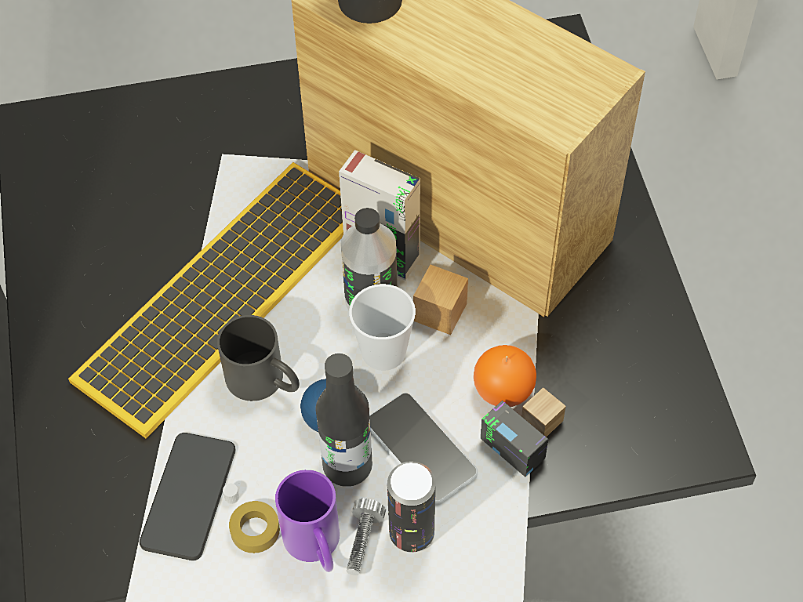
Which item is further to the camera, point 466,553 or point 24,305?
point 24,305

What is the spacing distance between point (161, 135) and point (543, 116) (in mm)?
649

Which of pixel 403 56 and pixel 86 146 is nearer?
pixel 403 56

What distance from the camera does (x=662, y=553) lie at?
2.433m

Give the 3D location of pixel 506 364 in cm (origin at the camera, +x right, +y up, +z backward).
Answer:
(12.6, -7.7, -170.0)

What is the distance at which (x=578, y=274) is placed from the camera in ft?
6.028

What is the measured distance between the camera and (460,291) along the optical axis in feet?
5.821

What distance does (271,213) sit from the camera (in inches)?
74.64

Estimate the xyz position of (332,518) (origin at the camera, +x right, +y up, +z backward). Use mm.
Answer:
(-76, -243, -1582)

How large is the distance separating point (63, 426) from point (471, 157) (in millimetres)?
597

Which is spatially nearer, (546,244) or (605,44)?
(546,244)

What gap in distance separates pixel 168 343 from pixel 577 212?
0.535 meters

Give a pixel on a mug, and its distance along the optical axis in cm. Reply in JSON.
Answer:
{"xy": [250, 348], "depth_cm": 178.5}

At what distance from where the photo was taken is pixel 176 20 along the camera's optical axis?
3144mm

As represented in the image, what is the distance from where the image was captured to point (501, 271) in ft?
5.939

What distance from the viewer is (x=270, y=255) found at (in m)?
1.861

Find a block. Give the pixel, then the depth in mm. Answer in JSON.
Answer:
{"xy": [440, 299], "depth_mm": 1767}

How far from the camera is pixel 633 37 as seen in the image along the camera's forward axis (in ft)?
10.180

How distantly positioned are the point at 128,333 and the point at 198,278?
0.118 metres
